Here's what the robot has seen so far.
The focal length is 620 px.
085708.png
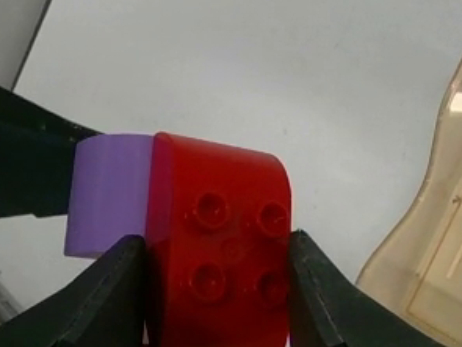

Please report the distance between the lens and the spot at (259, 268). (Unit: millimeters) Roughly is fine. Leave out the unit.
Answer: 143
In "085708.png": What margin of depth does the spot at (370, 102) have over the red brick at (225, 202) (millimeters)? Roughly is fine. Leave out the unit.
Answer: 254
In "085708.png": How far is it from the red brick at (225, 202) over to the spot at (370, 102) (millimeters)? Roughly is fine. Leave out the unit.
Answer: 275
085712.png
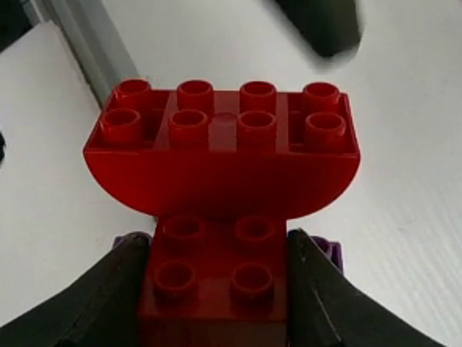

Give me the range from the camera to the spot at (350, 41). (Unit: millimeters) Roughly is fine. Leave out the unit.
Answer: 102
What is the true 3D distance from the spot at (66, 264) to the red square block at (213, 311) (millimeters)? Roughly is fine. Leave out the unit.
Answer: 294
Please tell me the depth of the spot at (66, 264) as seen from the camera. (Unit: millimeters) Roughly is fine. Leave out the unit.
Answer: 400
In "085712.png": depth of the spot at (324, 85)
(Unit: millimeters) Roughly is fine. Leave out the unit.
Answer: 161
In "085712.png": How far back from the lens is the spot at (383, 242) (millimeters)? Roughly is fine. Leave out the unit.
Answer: 337
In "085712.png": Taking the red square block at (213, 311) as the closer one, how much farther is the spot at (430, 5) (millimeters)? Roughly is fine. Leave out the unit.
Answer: 200
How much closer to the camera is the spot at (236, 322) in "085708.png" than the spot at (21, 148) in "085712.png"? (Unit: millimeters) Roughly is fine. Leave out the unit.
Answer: 271
